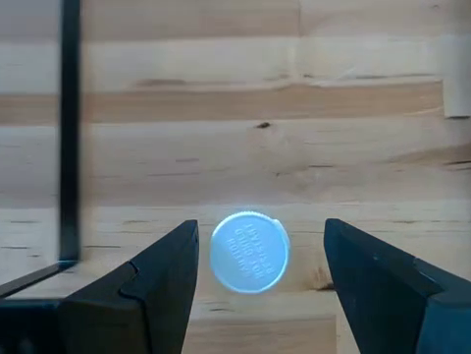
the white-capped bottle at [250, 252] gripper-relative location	6 millimeters to the left, 3 millimeters down, 8 millimeters back.
